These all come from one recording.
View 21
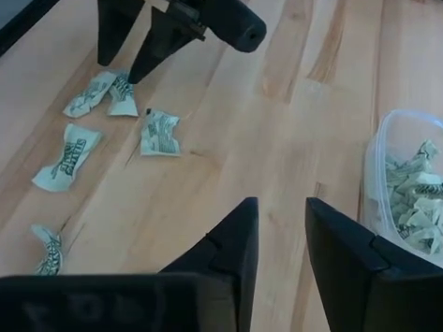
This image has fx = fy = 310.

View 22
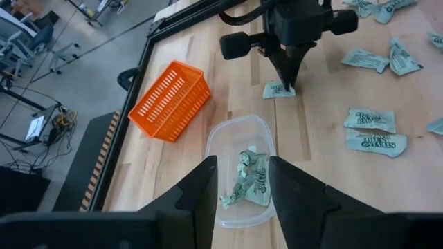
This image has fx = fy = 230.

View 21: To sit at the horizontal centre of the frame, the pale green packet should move right.
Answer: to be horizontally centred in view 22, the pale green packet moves left.
